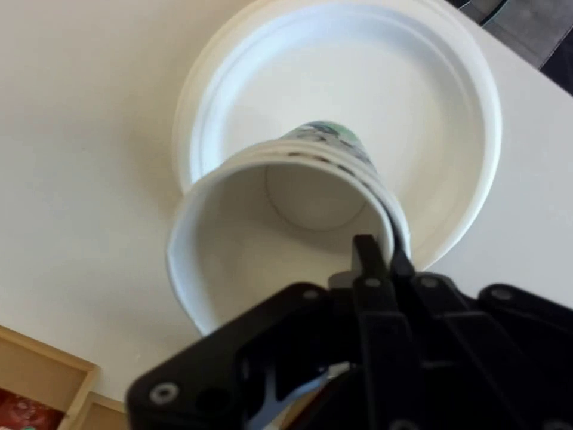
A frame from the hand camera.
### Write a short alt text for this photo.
A black robot gripper holds paper cups by the rim above a white table.

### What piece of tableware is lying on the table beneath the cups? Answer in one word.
Plate

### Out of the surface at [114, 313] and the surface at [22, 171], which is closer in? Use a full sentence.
Of the surface at [114, 313] and the surface at [22, 171], the camera is closer to the surface at [22, 171].

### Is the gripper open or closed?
Closed on the cup rim

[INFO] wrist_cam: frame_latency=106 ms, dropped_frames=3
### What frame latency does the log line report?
106 ms

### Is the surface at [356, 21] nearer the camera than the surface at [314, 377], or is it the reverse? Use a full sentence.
In the depth comparison of the surface at [356, 21] and the surface at [314, 377], the closer one is the surface at [314, 377].

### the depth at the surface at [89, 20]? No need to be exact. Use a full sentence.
Looking through the camera, the surface at [89, 20] is about 28cm away.

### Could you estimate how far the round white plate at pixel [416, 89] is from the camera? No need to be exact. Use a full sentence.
The round white plate at pixel [416, 89] appears at a camera distance of 30cm.

